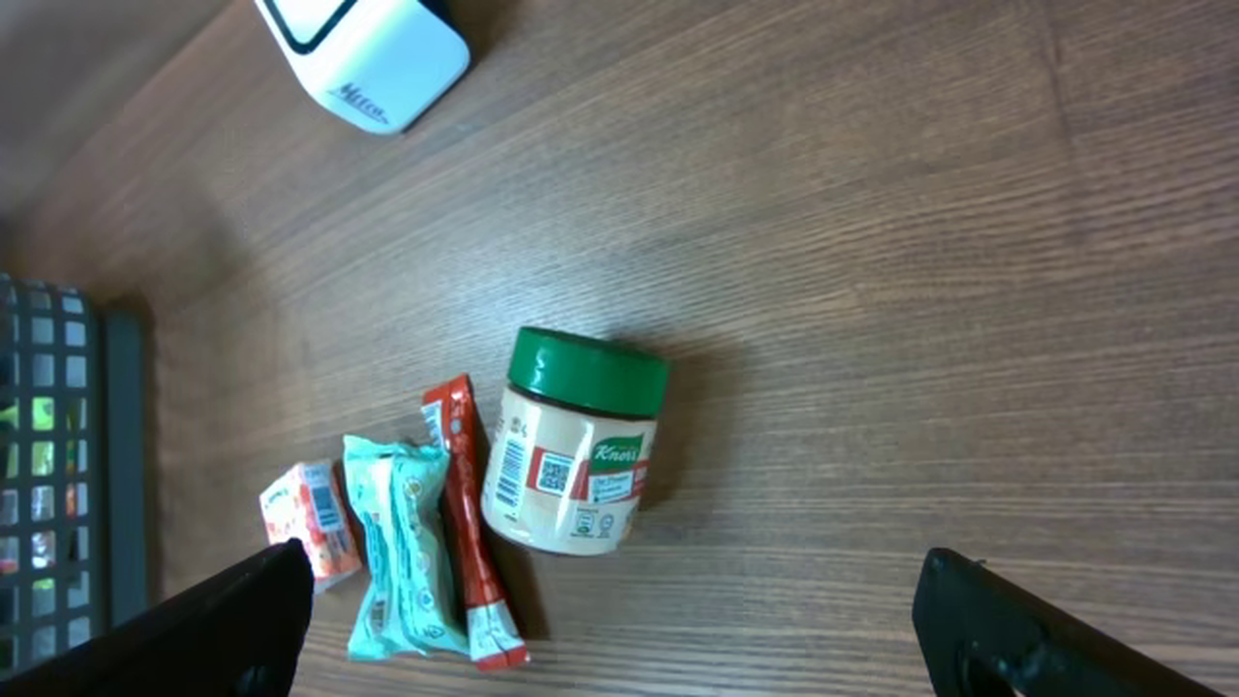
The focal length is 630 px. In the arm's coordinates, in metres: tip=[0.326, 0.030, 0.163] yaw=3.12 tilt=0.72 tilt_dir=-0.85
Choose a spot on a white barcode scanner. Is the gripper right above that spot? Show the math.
White barcode scanner: pixel (376, 51)
Where the gripper would land: (843, 468)
Gap right in the picture ≈ -0.229 m
Gap up in the picture ≈ 0.213 m
Picture right, in the arm's axes = (cos(yaw), sin(yaw)) = (cos(3.12), sin(3.12)) = (-1.000, 0.022)
Picture up, in the arm's axes = (-sin(yaw), cos(yaw)) = (-0.022, -1.000)
Move = gap right · picture right + gap up · picture up = -0.229 · (-1.000, 0.022) + 0.213 · (-0.022, -1.000) = (0.224, -0.218) m
New position = tip + move = (0.326, 0.030) + (0.224, -0.218) = (0.550, -0.188) m
Distance to move = √(0.224² + (-0.218)²) = 0.313 m
Lined up (within 0.02 m)? 0.313 ≥ 0.02, so no
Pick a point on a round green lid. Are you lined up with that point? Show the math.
Round green lid: pixel (574, 368)
Where the gripper would land: (843, 468)
Gap right in the picture ≈ -0.086 m
Gap up in the picture ≈ 0.038 m
Picture right, in the arm's axes = (cos(yaw), sin(yaw)) = (cos(3.12), sin(3.12)) = (-1.000, 0.022)
Picture up, in the arm's axes = (-sin(yaw), cos(yaw)) = (-0.022, -1.000)
Move = gap right · picture right + gap up · picture up = -0.086 · (-1.000, 0.022) + 0.038 · (-0.022, -1.000) = (0.085, -0.040) m
New position = tip + move = (0.326, 0.030) + (0.085, -0.040) = (0.411, -0.010) m
Distance to move = √(0.085² + (-0.040)²) = 0.094 m
Lined up (within 0.02 m)? 0.094 ≥ 0.02, so no
